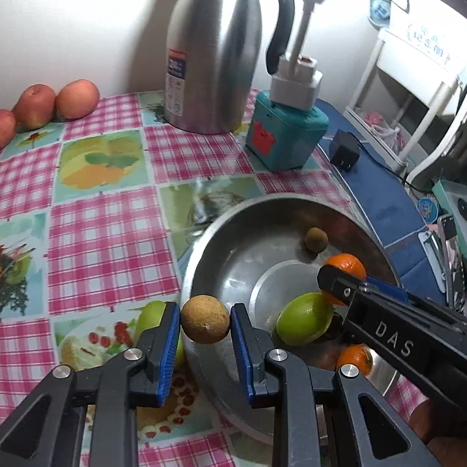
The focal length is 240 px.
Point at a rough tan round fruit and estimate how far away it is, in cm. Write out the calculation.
Pixel: (205, 319)
Edges: (204, 294), (206, 344)
Apparent span = √((206 − 204)² + (344 − 294)²) = 50 px
Physical span ≈ 2.6 cm
Distance = focal length × physical span ÷ apparent span = 240 × 2.6 ÷ 50 = 12.5 cm
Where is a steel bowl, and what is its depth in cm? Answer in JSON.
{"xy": [229, 245], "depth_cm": 21.4}
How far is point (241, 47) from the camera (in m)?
0.212
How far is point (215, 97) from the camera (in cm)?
26.9
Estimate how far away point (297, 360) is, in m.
0.071
